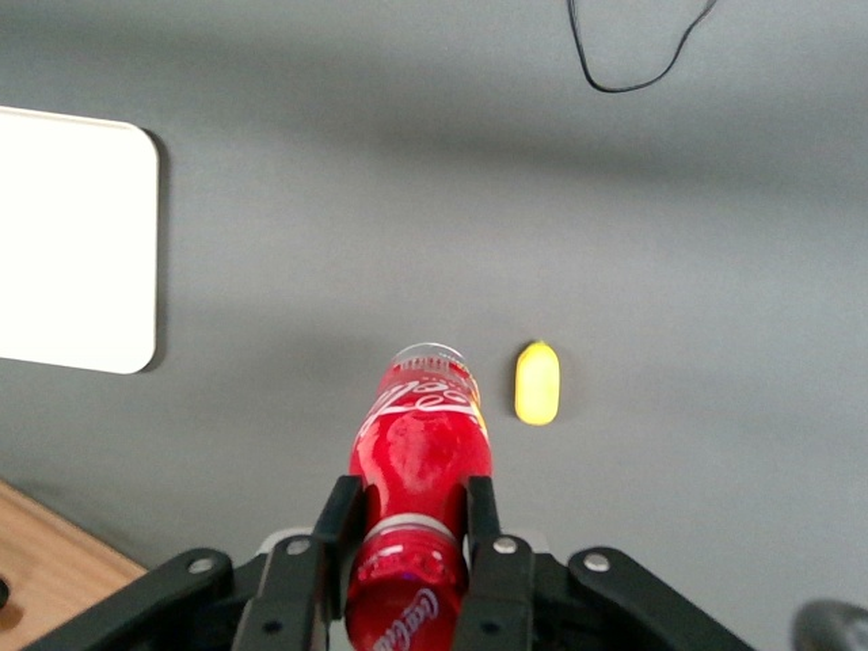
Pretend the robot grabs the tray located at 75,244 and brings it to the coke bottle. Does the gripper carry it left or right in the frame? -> right
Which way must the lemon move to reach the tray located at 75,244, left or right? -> left
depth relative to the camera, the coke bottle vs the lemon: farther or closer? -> closer
